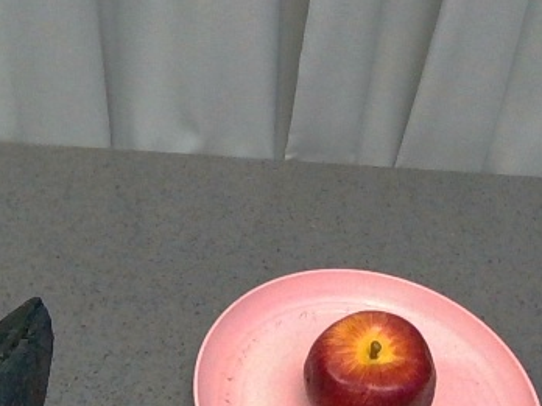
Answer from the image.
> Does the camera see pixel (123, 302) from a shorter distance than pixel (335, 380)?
Nope
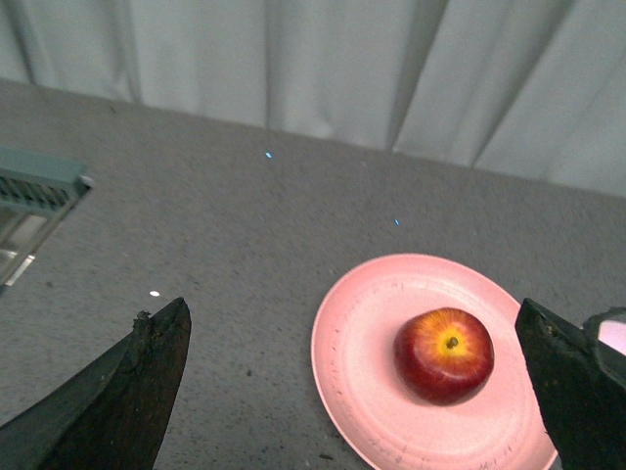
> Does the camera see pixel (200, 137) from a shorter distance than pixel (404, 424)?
Nope
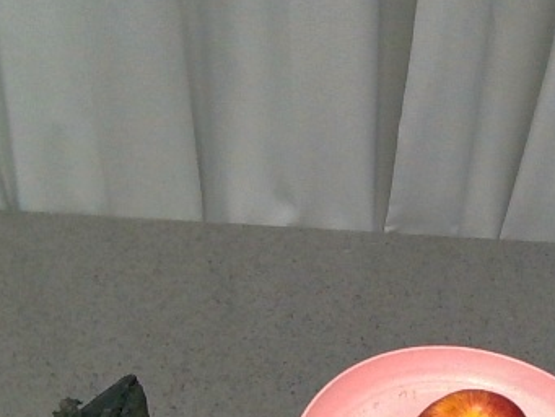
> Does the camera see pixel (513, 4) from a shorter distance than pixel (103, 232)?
Yep
